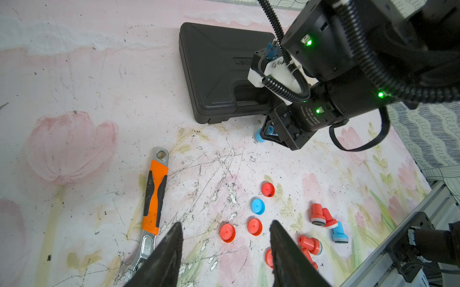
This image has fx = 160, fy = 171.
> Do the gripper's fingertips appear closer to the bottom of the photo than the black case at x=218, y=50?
Yes.
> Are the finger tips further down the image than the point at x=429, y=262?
No.
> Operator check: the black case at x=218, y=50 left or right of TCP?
Left, as far as I can tell.
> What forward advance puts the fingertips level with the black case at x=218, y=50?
29.3 cm along the approach axis.
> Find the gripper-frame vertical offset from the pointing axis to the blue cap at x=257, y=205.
The gripper should go 15.3 cm down.
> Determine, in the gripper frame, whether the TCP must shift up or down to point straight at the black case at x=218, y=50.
It's up.
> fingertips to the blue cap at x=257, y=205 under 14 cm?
No
